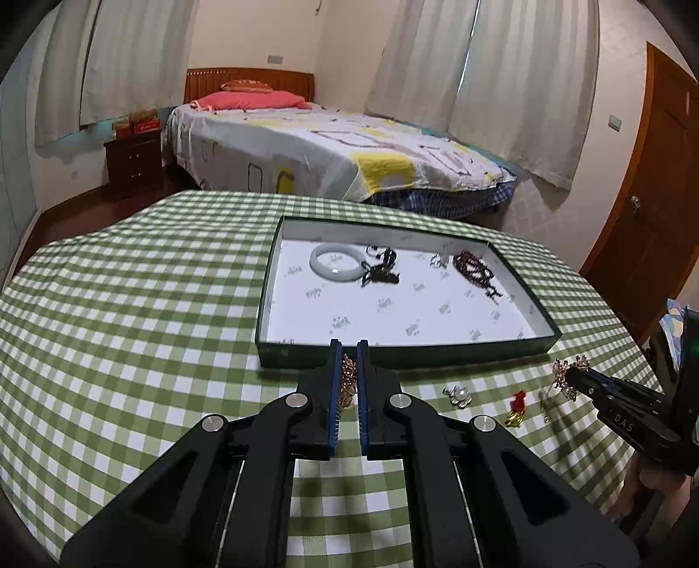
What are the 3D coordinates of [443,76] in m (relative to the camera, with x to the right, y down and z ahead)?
(0.654, -1.432, 1.389)

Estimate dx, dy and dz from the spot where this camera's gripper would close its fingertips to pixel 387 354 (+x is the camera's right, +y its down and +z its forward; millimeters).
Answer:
(30, 22, 75)

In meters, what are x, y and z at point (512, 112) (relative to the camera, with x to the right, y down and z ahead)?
(1.005, -1.047, 1.197)

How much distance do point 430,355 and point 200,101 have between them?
2.303 meters

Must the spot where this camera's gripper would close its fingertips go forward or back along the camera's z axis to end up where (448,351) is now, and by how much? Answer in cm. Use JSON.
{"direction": "forward", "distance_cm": 8.6}

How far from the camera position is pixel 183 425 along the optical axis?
5.78 inches

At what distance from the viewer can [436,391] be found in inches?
8.38

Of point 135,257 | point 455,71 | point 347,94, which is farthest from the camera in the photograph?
point 347,94

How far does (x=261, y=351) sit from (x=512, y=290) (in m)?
0.343

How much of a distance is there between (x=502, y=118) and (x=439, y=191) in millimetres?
1072

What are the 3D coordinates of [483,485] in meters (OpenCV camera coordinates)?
(0.031, 0.047, 0.043)

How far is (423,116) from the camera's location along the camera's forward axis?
1.635 metres

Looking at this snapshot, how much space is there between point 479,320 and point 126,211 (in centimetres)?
201.0

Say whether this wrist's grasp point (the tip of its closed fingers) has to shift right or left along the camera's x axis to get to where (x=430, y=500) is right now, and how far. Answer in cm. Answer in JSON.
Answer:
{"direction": "right", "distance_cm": 1.6}

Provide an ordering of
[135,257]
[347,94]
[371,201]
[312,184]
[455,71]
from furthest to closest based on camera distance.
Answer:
[347,94], [455,71], [312,184], [371,201], [135,257]

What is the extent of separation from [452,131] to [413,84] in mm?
478

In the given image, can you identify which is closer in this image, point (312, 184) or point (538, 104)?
point (312, 184)

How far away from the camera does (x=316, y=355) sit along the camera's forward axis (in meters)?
0.198

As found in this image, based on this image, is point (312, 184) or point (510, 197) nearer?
point (312, 184)

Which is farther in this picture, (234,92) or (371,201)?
(234,92)

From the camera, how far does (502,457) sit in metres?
0.049

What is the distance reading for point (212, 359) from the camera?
7.77 inches

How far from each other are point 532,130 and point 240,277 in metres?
1.805

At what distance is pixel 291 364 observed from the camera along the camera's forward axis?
0.204m

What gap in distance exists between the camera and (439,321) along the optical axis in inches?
11.11

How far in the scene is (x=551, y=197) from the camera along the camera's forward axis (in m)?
1.307

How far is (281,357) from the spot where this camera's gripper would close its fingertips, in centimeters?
8.7
